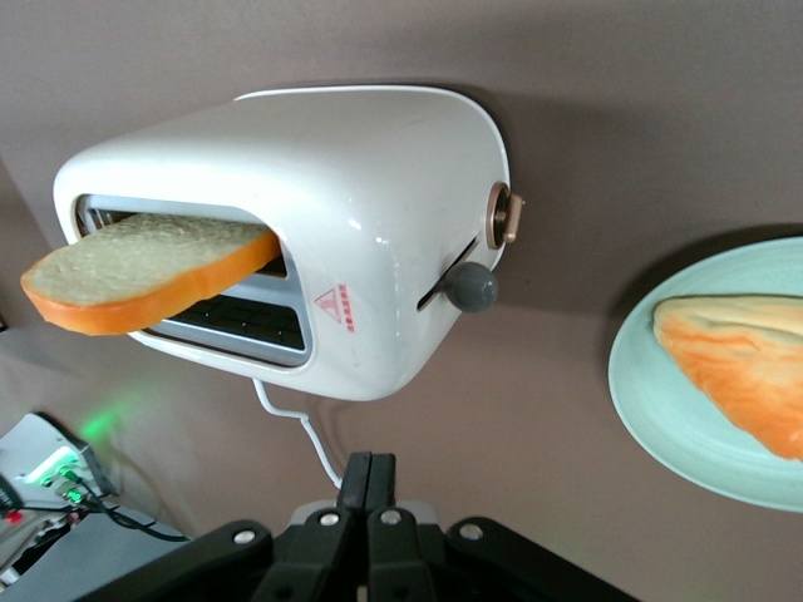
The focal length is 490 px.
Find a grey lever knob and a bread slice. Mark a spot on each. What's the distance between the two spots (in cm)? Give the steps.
Grey lever knob: at (469, 285), depth: about 20.9 cm
Bread slice: at (141, 270), depth: about 20.3 cm
Gap in the image plane: about 14.0 cm
Depth gap = 20.9 - 20.3 = 0.6 cm
Total distance = sqrt(gap in the image plane^2 + depth gap^2) = sqrt(14.0^2 + 0.6^2) = 14.0 cm
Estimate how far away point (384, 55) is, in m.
0.305
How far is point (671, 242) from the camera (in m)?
0.289
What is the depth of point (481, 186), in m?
0.256
